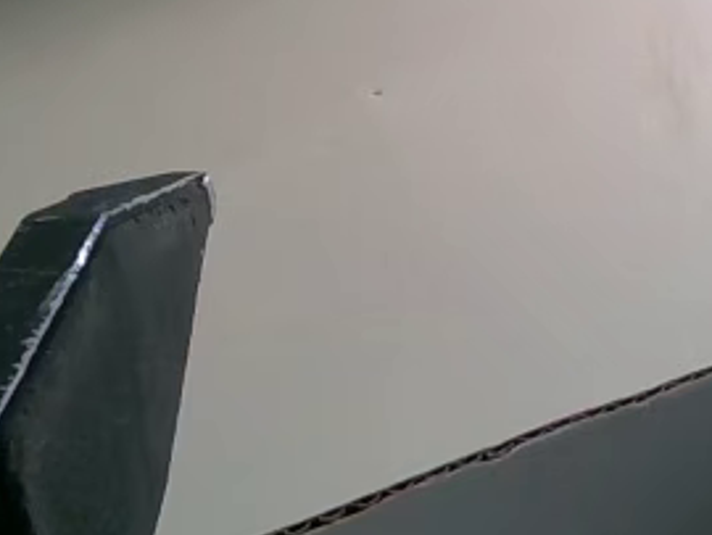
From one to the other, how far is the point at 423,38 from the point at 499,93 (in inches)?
1.22

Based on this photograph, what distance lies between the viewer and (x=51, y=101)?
28.4cm

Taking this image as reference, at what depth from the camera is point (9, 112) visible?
0.281m

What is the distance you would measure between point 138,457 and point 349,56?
225mm

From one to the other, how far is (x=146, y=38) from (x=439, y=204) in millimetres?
100

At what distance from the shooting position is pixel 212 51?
0.968ft

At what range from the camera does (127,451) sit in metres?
0.080

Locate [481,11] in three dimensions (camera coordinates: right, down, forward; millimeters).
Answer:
(38, -77, 308)

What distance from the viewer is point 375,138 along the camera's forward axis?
0.906 ft

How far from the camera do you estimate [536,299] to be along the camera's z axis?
244 millimetres

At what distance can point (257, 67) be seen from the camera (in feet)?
0.957

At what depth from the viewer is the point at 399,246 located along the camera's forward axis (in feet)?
0.834

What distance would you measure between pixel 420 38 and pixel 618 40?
2.30 inches

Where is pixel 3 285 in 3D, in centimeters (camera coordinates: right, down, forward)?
(-2.4, 0.1, 7.4)

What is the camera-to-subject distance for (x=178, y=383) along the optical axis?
0.098 m

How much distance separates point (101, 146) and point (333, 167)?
2.35 inches

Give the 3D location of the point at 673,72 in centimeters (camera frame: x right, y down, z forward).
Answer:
(9.1, -5.6, 29.0)

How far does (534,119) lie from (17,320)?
8.86 inches
